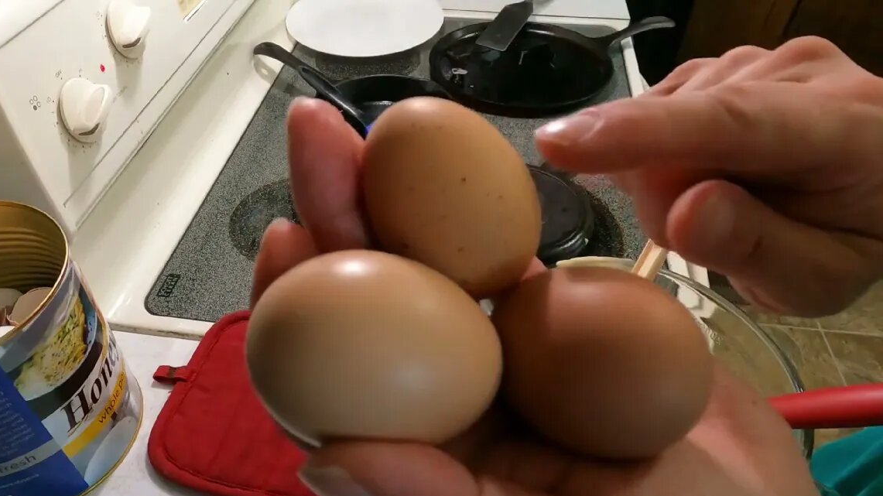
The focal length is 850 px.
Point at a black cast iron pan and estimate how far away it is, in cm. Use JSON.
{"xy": [528, 69], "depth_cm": 108.3}
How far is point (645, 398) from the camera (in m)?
0.470
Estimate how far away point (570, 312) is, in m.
0.491
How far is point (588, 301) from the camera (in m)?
0.492
